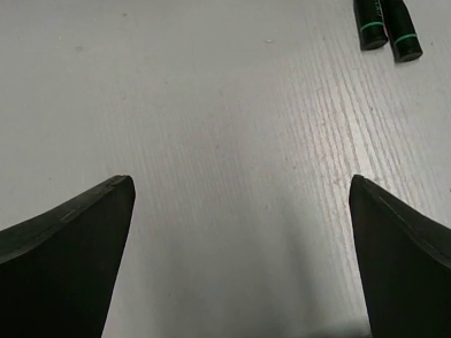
Project the fingertip-to-screwdriver located at (x=400, y=29) vector onto the approach axis: how long is it? Answer in a sentence.
The gripper's remaining advance to be level with the screwdriver located at (x=400, y=29) is 0.179 m.
How far is the screwdriver located at (x=400, y=29) displaced sideways from the gripper fingers? Answer in a sentence.
The off-center distance of the screwdriver located at (x=400, y=29) from the gripper centerline is 0.105 m to the right.
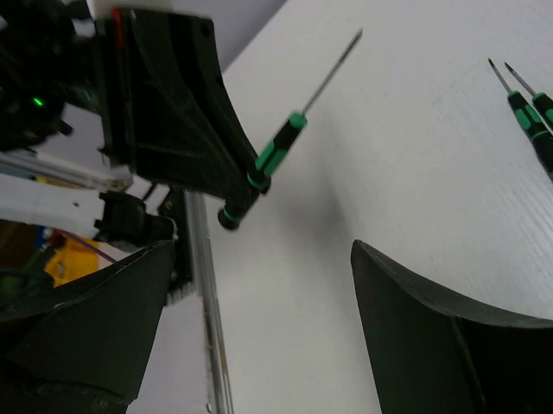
Project the fingertip-to-screwdriver located at (x=530, y=122) vector onto the approach axis: how long is it? Answer in a sentence.
The gripper's remaining advance to be level with the screwdriver located at (x=530, y=122) is 0.149 m.
How far is the screwdriver located at (x=530, y=122) displaced sideways from the gripper fingers? Answer in a sentence.
The off-center distance of the screwdriver located at (x=530, y=122) from the gripper centerline is 0.213 m to the right.
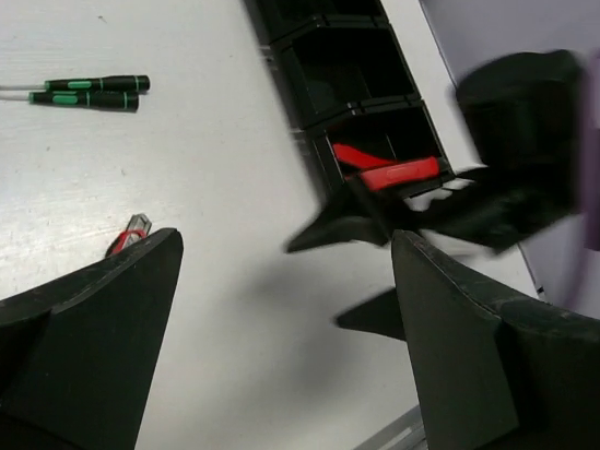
Project the fingertip-to-black-and-green precision screwdriver located at (x=119, y=83) vector onto the approach axis: how long is it? Answer in a sentence.
The gripper's remaining advance to be level with the black-and-green precision screwdriver located at (x=119, y=83) is 0.281 m.
How far is the black-and-green precision screwdriver located at (x=119, y=83) displaced sideways from the gripper fingers? Answer in a sentence.
The off-center distance of the black-and-green precision screwdriver located at (x=119, y=83) from the gripper centerline is 0.182 m to the left.
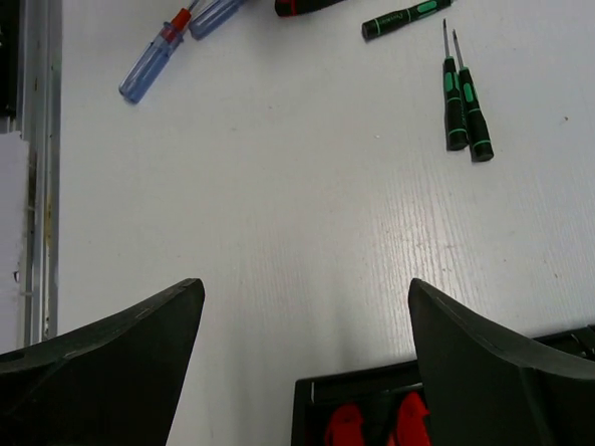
Project the fingertip-to-black-and-green precision screwdriver located at (x=476, y=123) vector onto the approach axis: how long is it? Answer in a sentence.
The gripper's remaining advance to be level with the black-and-green precision screwdriver located at (x=476, y=123) is 0.243 m.
How far is the black-and-green precision screwdriver located at (x=476, y=123) displaced sideways from the gripper fingers? Answer in a sentence.
The off-center distance of the black-and-green precision screwdriver located at (x=476, y=123) from the gripper centerline is 0.150 m to the right.
